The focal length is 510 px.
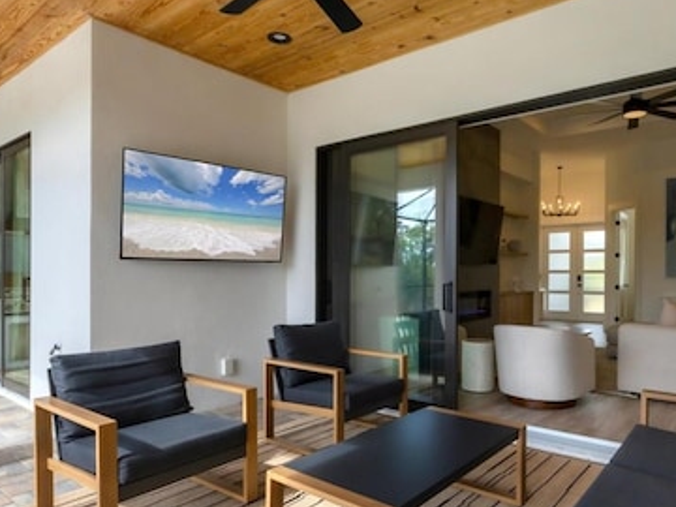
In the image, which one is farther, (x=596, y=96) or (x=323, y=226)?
(x=323, y=226)

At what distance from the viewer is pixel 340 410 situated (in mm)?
3126

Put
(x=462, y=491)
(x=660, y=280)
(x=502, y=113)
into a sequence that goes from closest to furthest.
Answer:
(x=462, y=491), (x=502, y=113), (x=660, y=280)

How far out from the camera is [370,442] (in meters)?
2.34

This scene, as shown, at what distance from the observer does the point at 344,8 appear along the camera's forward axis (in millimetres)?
2590

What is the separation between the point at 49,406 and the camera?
8.02 ft

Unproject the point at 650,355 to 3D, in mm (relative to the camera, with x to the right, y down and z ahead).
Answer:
(2699, 883, 4079)

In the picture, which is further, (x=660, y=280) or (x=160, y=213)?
(x=660, y=280)

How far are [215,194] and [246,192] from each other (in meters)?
0.30

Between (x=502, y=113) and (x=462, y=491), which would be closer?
(x=462, y=491)

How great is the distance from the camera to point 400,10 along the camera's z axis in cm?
336

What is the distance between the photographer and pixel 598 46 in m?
2.98

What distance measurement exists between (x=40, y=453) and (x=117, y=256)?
158 cm

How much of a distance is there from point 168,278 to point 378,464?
2.58 meters

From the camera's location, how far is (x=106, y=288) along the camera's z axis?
3739 millimetres

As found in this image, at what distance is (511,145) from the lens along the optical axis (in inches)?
261

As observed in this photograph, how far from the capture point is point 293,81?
4.76 m

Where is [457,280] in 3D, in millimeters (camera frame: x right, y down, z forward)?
(922, 210, 3768)

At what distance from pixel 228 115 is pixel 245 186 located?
66 cm

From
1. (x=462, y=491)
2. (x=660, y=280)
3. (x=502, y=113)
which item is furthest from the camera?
(x=660, y=280)

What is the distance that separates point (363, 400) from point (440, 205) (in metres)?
1.60

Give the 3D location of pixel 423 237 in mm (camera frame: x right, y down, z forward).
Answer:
(712, -126, 4053)

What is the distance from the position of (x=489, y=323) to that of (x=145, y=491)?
13.1 ft
